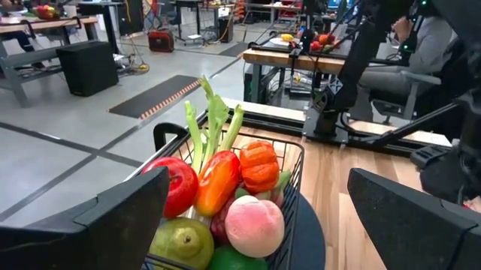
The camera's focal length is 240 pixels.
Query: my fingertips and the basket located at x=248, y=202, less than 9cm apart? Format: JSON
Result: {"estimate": false}
